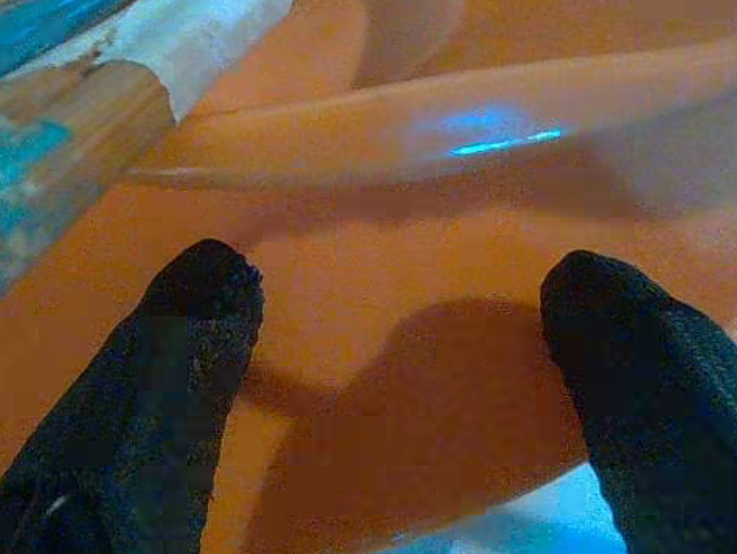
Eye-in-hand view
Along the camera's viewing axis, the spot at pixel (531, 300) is 0.110 m out.
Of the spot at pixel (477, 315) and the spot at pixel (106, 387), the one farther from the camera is the spot at pixel (477, 315).
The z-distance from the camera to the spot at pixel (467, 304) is 0.109 m.
